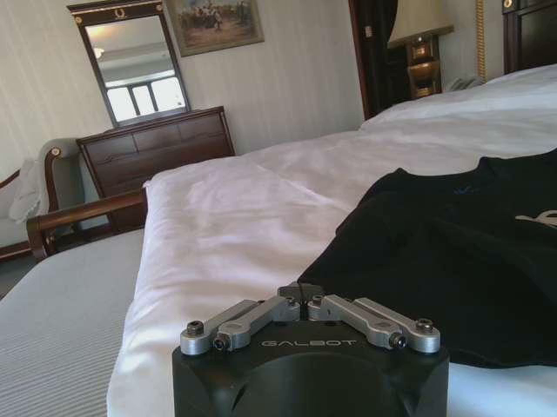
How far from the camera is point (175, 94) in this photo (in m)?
3.111

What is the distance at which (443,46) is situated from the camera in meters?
2.487

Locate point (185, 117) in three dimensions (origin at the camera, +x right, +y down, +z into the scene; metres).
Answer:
(-0.764, -0.775, 2.769)

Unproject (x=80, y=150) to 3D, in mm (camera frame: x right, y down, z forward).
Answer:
(-1536, -483, 2620)

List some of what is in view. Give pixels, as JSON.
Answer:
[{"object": "black fabric", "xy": [452, 252]}]

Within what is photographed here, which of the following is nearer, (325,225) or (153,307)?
(153,307)

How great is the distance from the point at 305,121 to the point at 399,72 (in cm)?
108.9

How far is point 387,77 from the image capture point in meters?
3.551

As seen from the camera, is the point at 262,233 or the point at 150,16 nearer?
the point at 262,233

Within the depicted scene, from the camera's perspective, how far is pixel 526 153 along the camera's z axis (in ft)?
2.037

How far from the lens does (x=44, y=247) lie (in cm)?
130.8

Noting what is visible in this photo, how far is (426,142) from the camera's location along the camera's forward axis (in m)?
0.865

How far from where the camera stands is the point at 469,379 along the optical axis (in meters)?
0.200

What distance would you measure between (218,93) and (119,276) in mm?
2685

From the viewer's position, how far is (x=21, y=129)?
2.846 meters

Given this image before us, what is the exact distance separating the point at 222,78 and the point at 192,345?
342.4 cm

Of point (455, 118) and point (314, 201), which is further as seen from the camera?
point (455, 118)

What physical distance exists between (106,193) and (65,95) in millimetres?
968
